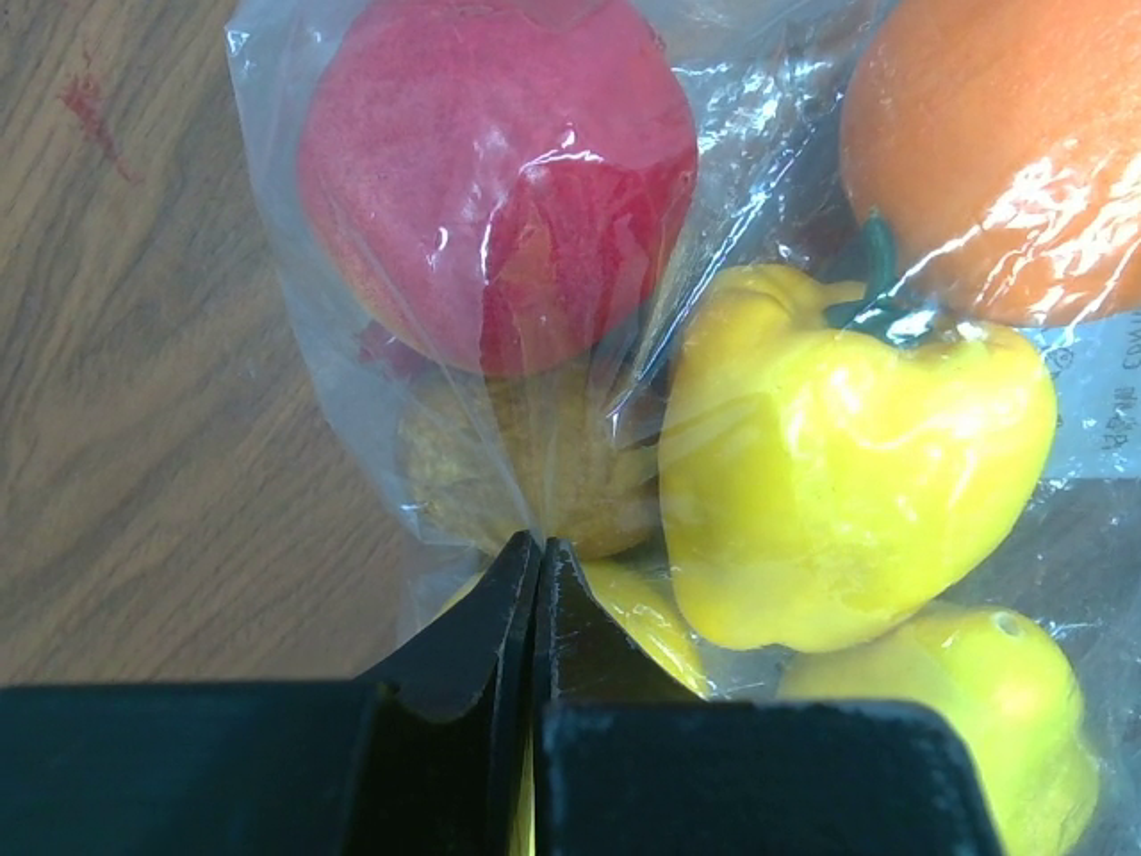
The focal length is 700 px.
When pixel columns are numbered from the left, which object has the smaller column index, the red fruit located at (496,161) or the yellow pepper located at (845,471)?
the red fruit
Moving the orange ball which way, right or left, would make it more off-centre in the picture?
right
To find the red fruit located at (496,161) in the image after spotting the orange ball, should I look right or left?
left
